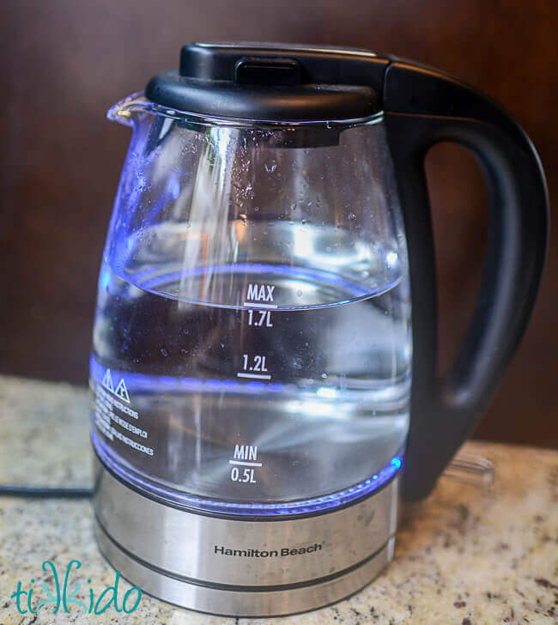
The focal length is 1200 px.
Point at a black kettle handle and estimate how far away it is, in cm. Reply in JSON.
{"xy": [504, 263], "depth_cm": 55.5}
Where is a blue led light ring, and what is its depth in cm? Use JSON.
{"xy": [253, 506], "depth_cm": 52.4}
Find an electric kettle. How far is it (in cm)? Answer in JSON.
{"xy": [292, 318], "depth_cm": 51.9}
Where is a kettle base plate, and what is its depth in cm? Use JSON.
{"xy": [243, 550], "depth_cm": 52.6}
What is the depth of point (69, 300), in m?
0.695
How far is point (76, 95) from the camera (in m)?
0.647
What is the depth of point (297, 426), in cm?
54.6
